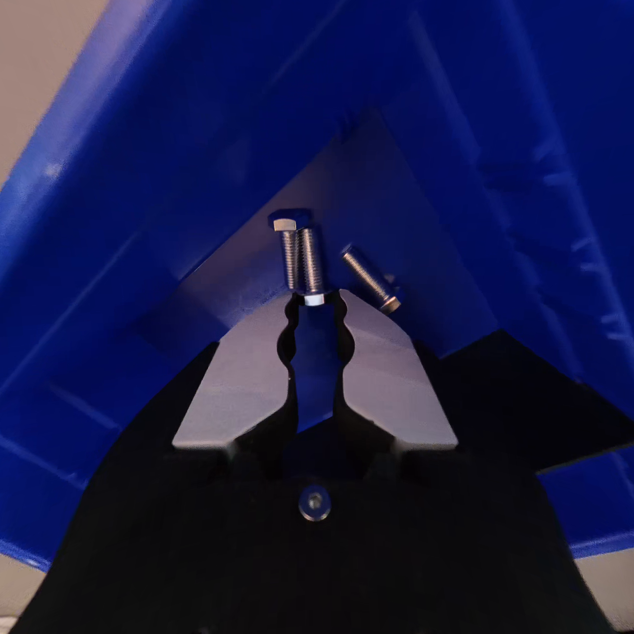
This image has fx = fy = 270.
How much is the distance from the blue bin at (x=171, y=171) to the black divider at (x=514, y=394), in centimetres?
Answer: Roughly 14.7 centimetres.
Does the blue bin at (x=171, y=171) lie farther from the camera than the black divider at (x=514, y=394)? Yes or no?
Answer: No.
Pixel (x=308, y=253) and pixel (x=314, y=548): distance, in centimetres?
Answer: Roughly 10.8 centimetres.
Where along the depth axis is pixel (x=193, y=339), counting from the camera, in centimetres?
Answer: Roughly 17.2 centimetres.
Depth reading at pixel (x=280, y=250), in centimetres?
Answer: Roughly 14.1 centimetres.
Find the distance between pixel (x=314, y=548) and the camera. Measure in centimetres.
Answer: Roughly 4.3 centimetres.
